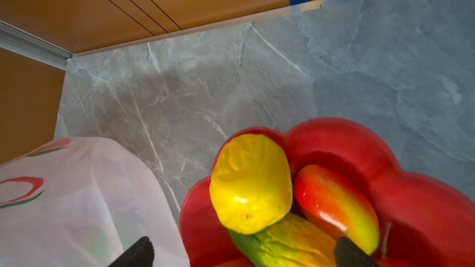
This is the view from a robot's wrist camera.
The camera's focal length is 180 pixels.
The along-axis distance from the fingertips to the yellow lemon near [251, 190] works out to 4 centimeters.
